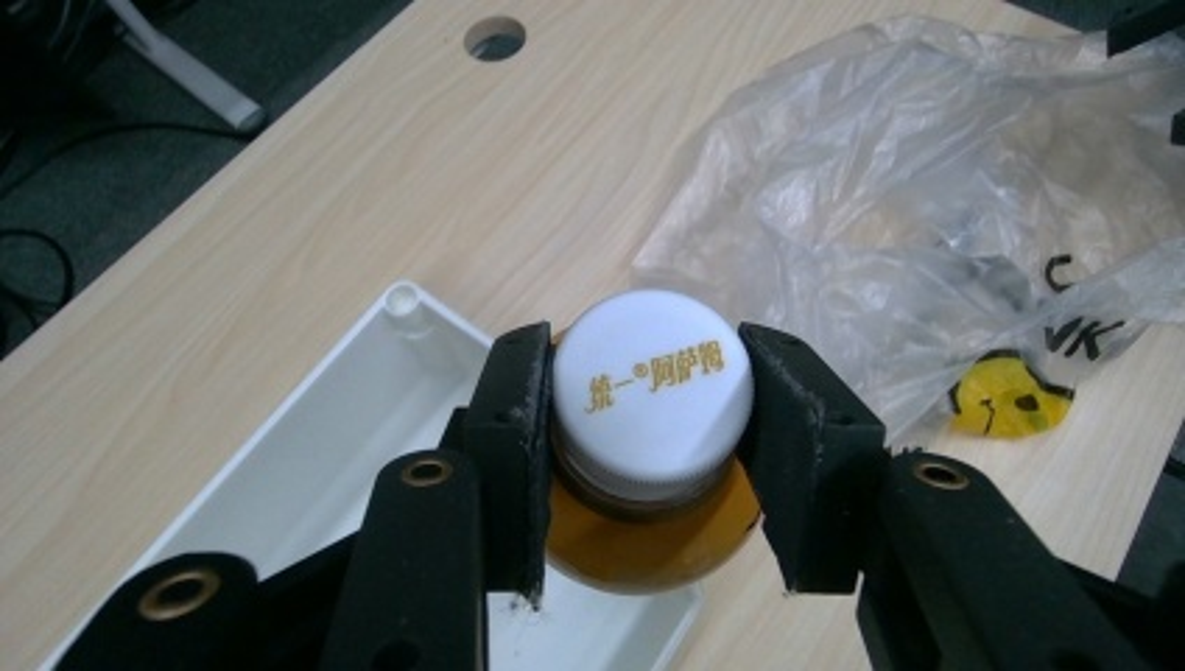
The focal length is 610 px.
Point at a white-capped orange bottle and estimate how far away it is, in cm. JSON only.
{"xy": [655, 510], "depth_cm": 9.5}
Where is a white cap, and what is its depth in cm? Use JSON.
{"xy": [652, 390], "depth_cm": 8.9}
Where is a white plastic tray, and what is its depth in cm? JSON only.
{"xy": [364, 412], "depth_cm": 33.3}
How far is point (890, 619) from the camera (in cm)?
6.7
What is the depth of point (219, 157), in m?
1.299
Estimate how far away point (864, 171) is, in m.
0.313
